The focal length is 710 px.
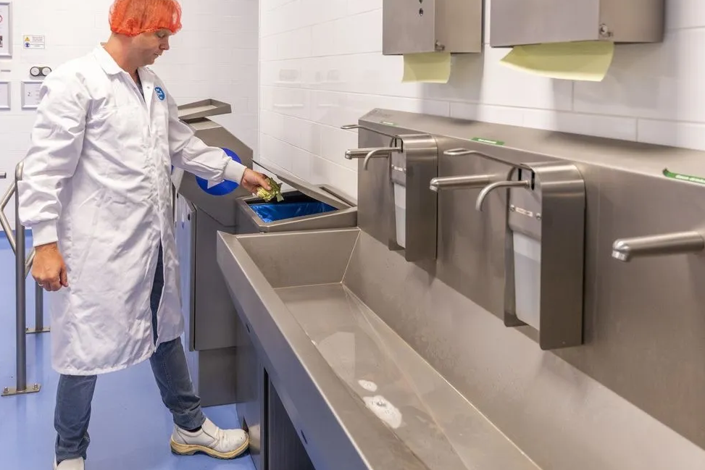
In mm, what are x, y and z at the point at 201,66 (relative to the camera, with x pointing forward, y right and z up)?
(5913, -1256, 1406)

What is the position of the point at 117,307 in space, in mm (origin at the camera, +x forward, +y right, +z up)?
(2122, -704, -217)

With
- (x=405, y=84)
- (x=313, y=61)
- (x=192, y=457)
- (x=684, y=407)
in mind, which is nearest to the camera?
(x=684, y=407)

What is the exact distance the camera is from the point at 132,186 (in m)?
2.11

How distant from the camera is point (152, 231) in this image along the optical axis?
217 centimetres

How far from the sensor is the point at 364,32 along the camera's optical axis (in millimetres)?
2322

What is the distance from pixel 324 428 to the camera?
1030 millimetres

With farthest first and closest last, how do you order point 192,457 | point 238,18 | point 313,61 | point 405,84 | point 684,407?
point 238,18 > point 313,61 > point 192,457 > point 405,84 > point 684,407

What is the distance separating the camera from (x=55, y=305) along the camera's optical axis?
2136 millimetres

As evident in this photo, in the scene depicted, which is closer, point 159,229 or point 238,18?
point 159,229

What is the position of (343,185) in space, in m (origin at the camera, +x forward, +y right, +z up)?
(2.54, -0.03, 0.18)

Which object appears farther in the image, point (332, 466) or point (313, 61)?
point (313, 61)

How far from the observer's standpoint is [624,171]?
0.99m

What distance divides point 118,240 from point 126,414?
3.02 ft

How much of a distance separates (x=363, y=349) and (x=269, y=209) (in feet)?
3.25

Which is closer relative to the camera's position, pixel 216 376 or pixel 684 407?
pixel 684 407

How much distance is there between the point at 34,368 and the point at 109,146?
151cm

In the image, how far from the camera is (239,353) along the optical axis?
2703 millimetres

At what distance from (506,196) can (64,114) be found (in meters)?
1.35

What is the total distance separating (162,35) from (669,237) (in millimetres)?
1783

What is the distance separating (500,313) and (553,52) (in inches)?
18.8

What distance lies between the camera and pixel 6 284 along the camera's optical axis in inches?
174

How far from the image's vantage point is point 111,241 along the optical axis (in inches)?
82.4
